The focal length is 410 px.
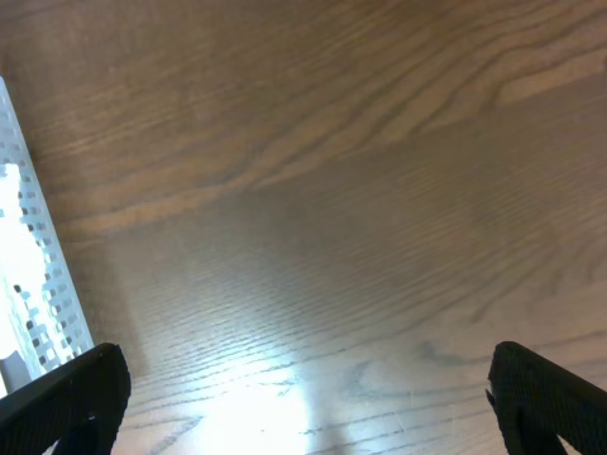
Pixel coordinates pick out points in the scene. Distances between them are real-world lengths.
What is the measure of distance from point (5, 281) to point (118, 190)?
113 millimetres

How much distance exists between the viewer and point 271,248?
362mm

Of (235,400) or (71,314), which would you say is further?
(235,400)

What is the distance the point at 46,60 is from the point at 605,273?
0.525 meters

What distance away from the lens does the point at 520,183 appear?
0.361 metres

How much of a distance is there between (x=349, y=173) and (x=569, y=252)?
0.695 feet

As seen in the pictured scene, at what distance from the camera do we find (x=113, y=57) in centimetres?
34.2

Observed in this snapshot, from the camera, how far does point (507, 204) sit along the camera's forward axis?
0.363 metres

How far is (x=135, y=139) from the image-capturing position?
35.0 centimetres

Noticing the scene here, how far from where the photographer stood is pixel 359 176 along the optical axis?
35.7 cm

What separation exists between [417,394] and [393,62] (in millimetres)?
298

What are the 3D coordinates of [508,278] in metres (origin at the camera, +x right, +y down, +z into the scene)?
(0.185, 0.046, 0.370)

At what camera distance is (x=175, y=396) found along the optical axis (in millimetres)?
373

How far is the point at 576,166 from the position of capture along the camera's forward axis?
361 mm

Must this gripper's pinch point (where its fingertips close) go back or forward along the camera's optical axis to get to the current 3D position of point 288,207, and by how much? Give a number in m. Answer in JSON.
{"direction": "forward", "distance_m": 0.264}

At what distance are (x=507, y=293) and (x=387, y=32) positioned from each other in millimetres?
254

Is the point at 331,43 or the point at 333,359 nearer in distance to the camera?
the point at 331,43

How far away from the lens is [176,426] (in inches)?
14.81

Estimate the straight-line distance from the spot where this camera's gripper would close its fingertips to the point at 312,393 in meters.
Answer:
0.305

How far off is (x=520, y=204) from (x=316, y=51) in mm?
223

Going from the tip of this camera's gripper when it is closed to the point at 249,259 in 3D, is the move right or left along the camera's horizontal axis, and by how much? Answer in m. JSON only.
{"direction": "left", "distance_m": 0.047}

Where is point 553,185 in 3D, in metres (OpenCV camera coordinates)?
(0.221, -0.038, 0.362)

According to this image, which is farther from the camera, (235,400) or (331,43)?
(235,400)

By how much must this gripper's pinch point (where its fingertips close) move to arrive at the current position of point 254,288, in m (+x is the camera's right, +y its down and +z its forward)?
(-0.042, 0.020, 0.270)

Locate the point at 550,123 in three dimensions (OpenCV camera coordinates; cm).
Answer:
(21.6, -9.1, 35.7)
